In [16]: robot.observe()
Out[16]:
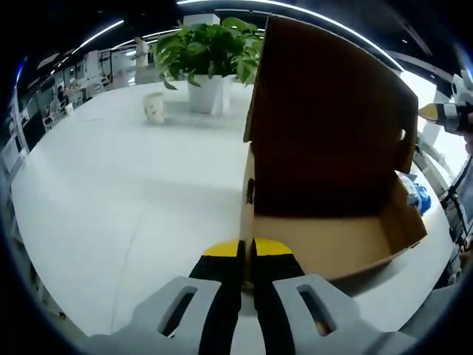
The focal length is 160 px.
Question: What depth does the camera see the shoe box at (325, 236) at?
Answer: About 0.189 m.

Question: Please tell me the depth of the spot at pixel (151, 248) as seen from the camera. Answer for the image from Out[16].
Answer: About 0.158 m.

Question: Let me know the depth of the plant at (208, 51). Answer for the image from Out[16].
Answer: About 0.304 m.

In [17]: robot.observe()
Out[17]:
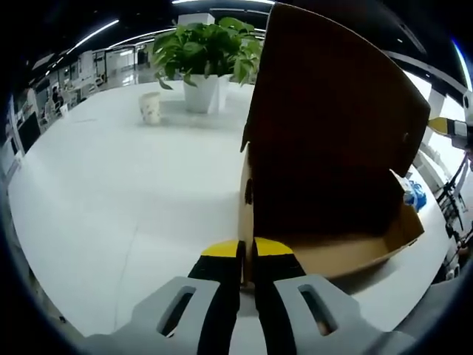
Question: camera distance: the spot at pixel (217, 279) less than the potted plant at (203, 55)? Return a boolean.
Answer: True

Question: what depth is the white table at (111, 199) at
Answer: About 0.191 m.

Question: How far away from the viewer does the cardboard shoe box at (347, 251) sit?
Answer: About 0.170 m.

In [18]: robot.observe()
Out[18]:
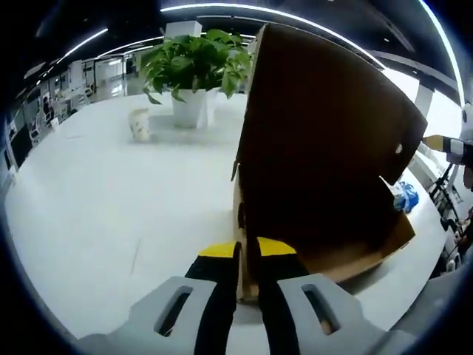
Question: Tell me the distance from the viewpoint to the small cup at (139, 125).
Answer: About 0.346 m.

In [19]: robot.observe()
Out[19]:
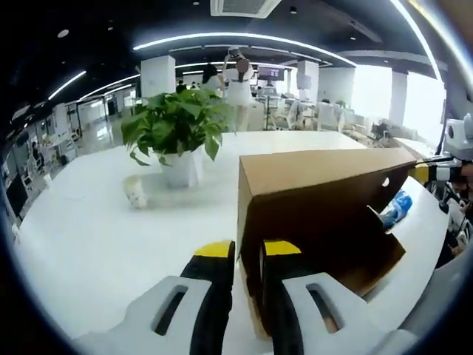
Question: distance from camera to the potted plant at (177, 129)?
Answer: About 0.368 m.

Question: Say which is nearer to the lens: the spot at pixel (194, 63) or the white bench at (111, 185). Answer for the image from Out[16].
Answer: The white bench at (111, 185).

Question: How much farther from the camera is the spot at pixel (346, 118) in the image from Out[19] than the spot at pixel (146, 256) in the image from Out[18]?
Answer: 2.655 m.

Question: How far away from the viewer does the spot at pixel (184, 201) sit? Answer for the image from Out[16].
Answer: About 0.220 m.

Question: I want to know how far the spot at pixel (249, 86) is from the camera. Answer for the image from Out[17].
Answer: About 0.846 m.

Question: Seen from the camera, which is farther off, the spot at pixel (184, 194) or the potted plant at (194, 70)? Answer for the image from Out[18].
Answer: The potted plant at (194, 70).

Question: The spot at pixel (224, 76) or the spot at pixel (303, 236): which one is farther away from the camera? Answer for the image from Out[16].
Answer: The spot at pixel (224, 76).

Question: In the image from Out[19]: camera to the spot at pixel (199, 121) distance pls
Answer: About 0.406 m.

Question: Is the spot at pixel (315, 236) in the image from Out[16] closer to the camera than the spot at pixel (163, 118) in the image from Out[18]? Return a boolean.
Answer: True

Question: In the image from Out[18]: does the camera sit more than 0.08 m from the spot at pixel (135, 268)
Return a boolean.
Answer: True

